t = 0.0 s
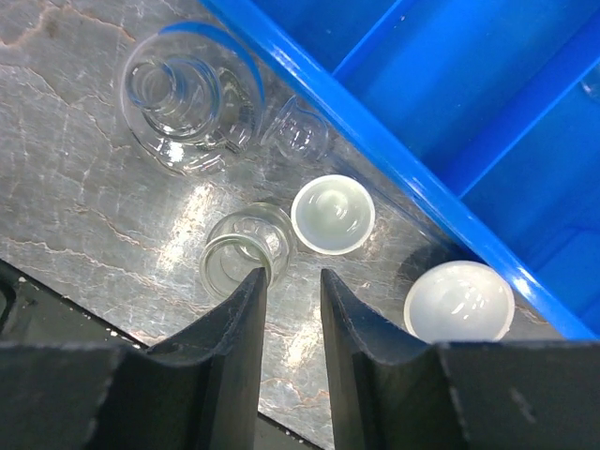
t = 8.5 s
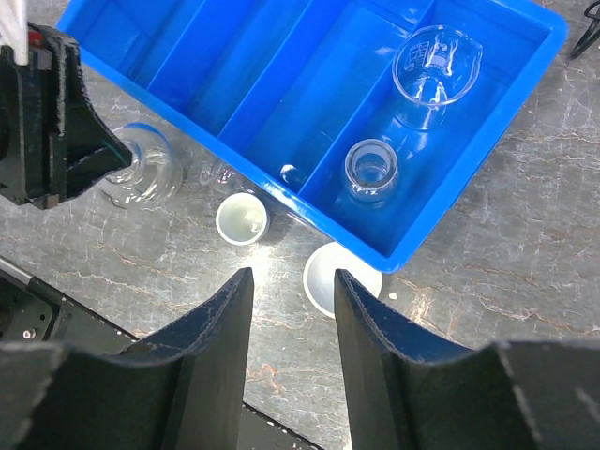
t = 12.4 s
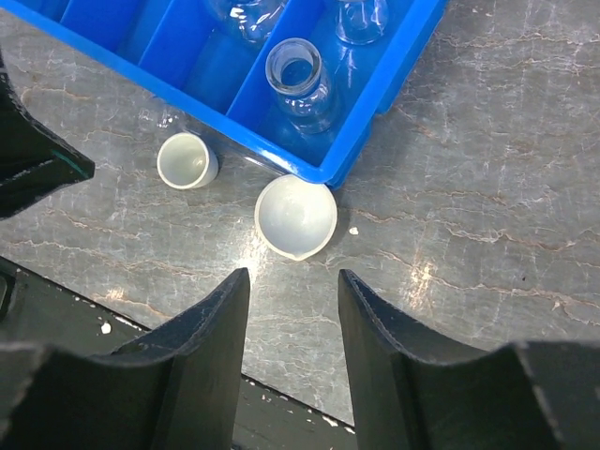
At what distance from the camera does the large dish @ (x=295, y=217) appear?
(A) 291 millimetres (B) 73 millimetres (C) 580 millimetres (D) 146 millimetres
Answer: A
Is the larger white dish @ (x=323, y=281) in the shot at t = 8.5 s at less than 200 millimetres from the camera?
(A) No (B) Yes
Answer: A
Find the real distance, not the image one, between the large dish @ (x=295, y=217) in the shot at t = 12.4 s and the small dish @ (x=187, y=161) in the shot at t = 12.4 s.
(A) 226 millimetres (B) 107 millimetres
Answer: B
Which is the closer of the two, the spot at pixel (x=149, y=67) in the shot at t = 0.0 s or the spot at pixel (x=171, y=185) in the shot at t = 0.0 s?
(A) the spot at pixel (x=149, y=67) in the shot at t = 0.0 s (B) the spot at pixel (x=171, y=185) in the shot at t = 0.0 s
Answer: A
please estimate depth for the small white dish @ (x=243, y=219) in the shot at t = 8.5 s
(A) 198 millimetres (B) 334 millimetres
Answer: B
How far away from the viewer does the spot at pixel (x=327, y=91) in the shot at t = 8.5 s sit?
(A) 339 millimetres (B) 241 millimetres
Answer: A
